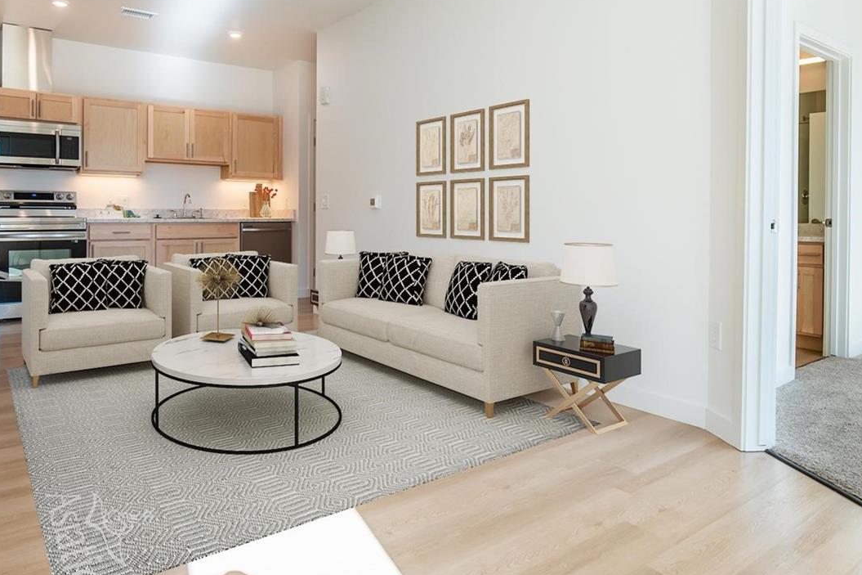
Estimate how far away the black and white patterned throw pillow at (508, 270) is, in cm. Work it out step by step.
Opposite edges: (491, 271), (528, 271)
Actual span ≈ 23.4 cm
Span in the image = 528 − 491 = 37 px
Focal length ≈ 620 px
Depth = focal length × actual span ÷ span in the image = 620 × 23.4 ÷ 37 = 392.1 cm
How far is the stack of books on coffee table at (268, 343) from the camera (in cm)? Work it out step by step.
Opposite edges: (237, 346), (297, 346)
Actual span ≈ 30.1 cm
Span in the image = 297 − 237 = 60 px
Depth = focal length × actual span ÷ span in the image = 620 × 30.1 ÷ 60 = 311.0 cm
